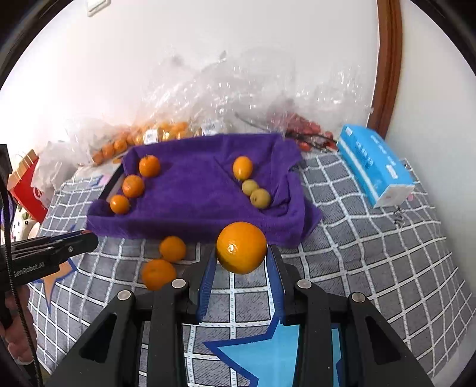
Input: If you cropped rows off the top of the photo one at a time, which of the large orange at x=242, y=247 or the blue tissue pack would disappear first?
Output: the blue tissue pack
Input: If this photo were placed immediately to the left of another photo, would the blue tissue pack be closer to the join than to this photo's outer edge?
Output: yes
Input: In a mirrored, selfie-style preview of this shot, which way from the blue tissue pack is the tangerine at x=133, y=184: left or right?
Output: right
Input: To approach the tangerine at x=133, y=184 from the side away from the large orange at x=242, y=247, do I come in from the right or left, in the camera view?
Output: left
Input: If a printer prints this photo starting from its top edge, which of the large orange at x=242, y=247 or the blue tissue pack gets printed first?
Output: the blue tissue pack
